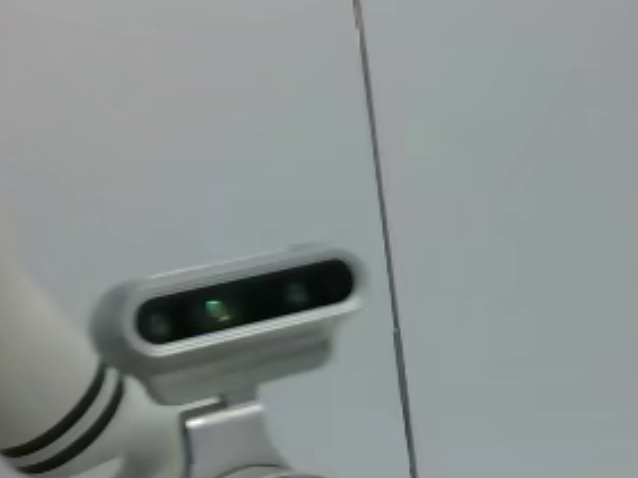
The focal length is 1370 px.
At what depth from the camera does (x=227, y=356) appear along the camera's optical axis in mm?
531

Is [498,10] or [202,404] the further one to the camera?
[498,10]

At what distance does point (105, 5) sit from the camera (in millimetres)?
869

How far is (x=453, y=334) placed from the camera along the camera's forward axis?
88.2cm

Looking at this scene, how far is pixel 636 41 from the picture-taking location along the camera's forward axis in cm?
89.3

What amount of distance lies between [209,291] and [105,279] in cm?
35.5

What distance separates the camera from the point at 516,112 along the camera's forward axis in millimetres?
887

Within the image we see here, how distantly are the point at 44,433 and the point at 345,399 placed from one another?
36.4 centimetres

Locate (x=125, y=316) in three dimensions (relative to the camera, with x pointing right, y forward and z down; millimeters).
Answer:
(-71, 514, 29)

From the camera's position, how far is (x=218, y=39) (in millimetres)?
873

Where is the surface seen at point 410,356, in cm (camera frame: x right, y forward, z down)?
(5.9, 88.0, 7.6)

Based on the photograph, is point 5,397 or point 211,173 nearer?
point 5,397

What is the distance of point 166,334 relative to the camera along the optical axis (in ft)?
1.711

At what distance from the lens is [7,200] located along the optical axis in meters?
0.864

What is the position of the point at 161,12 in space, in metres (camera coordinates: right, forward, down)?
(-0.096, 0.871, -0.139)

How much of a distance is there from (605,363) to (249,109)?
28.4cm

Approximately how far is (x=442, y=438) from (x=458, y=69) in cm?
23.9

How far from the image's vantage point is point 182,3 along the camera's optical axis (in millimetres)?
872

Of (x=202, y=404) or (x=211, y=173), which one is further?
(x=211, y=173)

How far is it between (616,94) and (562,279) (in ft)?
0.418

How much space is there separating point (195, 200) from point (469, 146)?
7.00 inches
